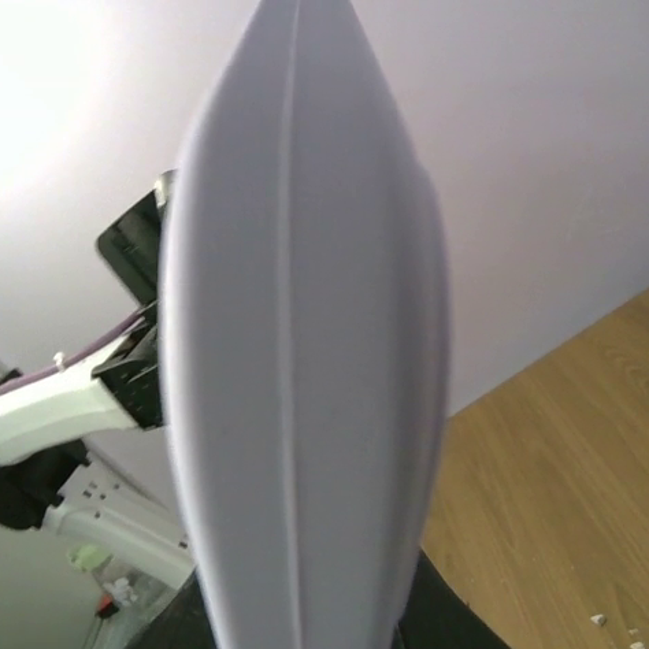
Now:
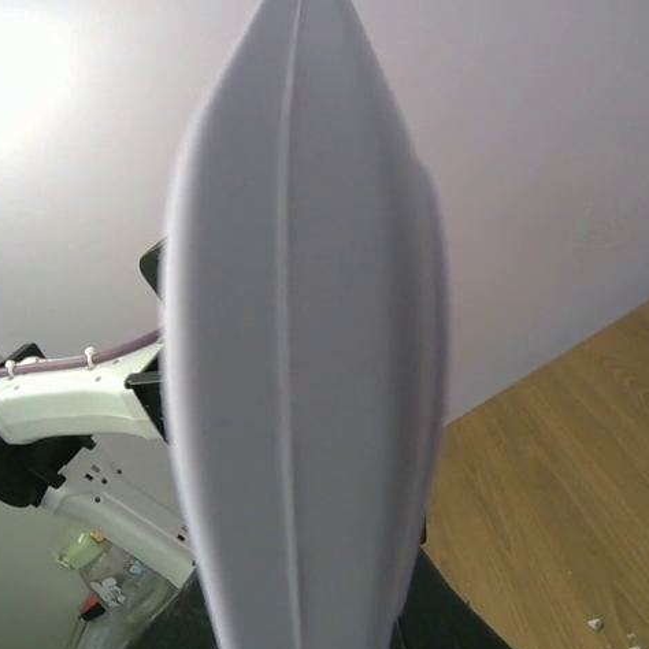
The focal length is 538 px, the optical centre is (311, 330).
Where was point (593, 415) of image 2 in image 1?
[595, 406]
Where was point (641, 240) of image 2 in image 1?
[641, 224]
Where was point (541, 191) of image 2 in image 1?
[538, 178]
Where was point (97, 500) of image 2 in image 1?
[97, 515]
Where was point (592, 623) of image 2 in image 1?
[594, 619]
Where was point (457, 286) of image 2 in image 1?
[456, 278]
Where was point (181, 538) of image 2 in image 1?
[183, 545]
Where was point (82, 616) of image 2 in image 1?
[98, 615]
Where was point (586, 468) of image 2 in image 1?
[588, 461]
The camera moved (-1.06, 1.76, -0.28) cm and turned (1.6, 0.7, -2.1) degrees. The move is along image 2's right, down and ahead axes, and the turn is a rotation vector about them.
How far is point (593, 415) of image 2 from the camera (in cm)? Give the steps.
In image 1: (595, 406)
Lens distortion: small
With the camera's turn undone = (595, 406) rotated by (-1.6, -0.7, 2.1) degrees = (585, 431)
Shift in y = 431 - 415 = 16 px
Pixels from centre = 431 - 330 = 101 px
Depth = (focal length * move down - pixels from centre * move ahead) / shift = (538 * 1.76 - 101 * (-0.28)) / 16 = (946.88 - (-28.28)) / 16 = 975.16 / 16 = 60.9 cm
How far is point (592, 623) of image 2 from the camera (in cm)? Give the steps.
In image 1: (594, 619)
Lens distortion: small
With the camera's turn undone = (594, 619) rotated by (-1.6, -0.7, 2.1) degrees = (579, 647)
Shift in y = 647 - 623 = 24 px
Pixels from centre = 647 - 330 = 317 px
Depth = (focal length * move down - pixels from centre * move ahead) / shift = (538 * 1.76 - 317 * (-0.28)) / 24 = (946.88 - (-88.76)) / 24 = 1035.64 / 24 = 43.2 cm
